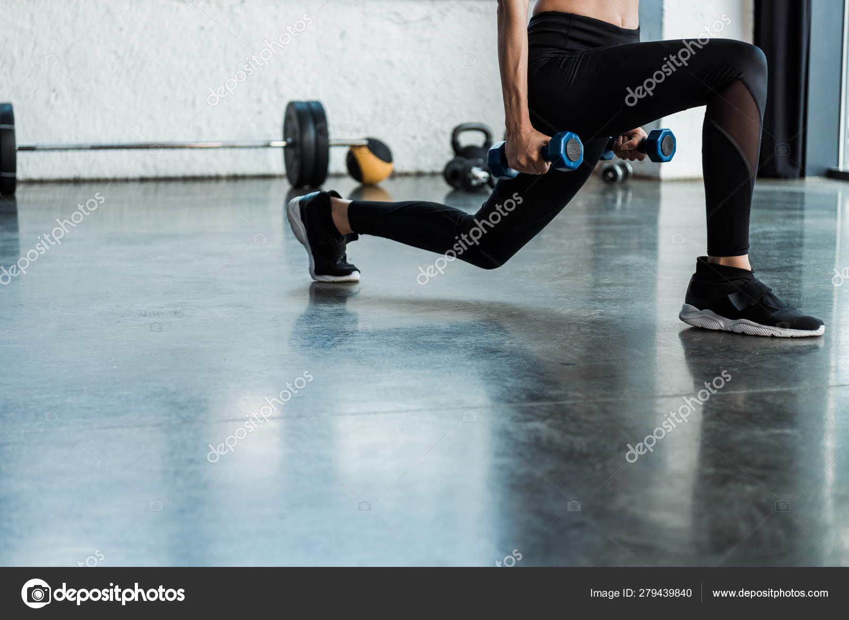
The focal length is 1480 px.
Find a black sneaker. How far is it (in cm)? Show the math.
Pixel: (741, 304)
Edge pixels: (689, 287), (823, 331)
Size in pixels = √((823 − 689)² + (331 − 287)²) = 141 px
Real size ≈ 27.2 cm
Distance = focal length × real size ÷ size in pixels = 1480 × 27.2 ÷ 141 = 285.5 cm
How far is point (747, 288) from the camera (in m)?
2.838
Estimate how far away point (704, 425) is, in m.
2.446
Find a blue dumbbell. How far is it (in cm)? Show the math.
Pixel: (551, 153)
Edge pixels: (487, 165), (582, 148)
Size in pixels = √((582 − 487)² + (165 − 148)²) = 97 px
Real size ≈ 17.6 cm
Distance = focal length × real size ÷ size in pixels = 1480 × 17.6 ÷ 97 = 268.5 cm
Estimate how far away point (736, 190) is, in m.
2.813
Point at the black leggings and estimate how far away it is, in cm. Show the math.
Pixel: (596, 114)
Edge pixels: (362, 233), (766, 70)
Size in pixels = √((766 − 362)² + (233 − 70)²) = 436 px
Real size ≈ 83.4 cm
Distance = focal length × real size ÷ size in pixels = 1480 × 83.4 ÷ 436 = 283.1 cm
